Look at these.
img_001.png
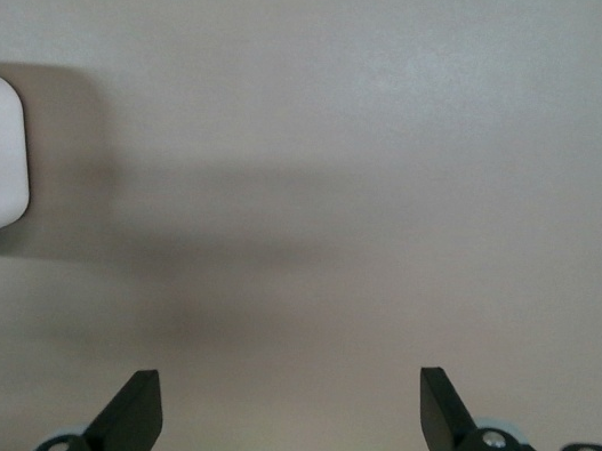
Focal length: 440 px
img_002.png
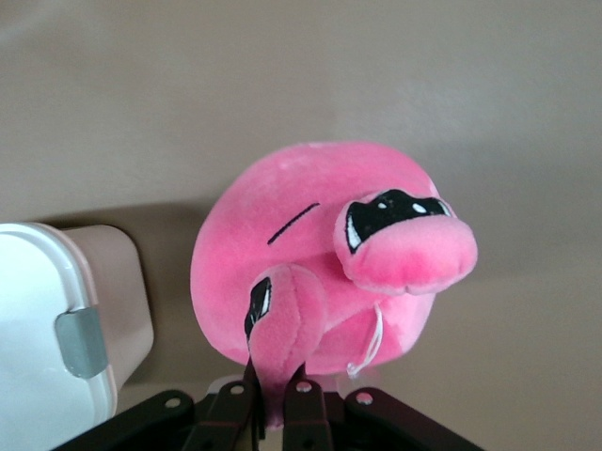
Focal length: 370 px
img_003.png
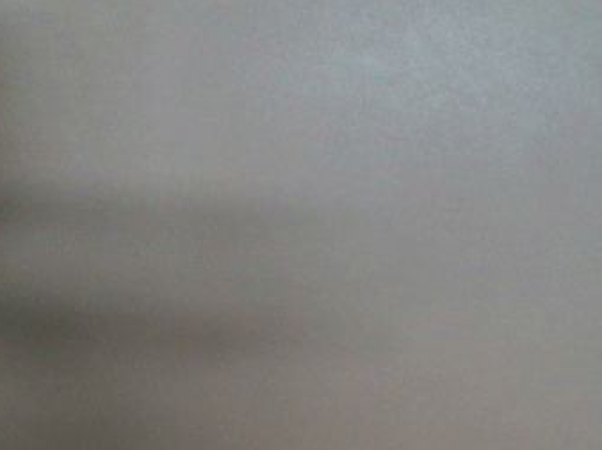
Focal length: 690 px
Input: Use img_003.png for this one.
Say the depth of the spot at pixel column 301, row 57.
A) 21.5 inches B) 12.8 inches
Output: A
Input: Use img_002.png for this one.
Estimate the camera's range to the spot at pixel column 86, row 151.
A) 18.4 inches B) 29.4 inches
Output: A
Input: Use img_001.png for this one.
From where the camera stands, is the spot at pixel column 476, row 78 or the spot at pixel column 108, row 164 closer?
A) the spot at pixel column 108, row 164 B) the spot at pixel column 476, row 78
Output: B
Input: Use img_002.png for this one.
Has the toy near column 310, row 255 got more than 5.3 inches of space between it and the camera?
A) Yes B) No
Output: A
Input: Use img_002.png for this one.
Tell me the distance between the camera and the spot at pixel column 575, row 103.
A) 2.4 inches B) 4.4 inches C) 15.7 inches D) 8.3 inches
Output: C
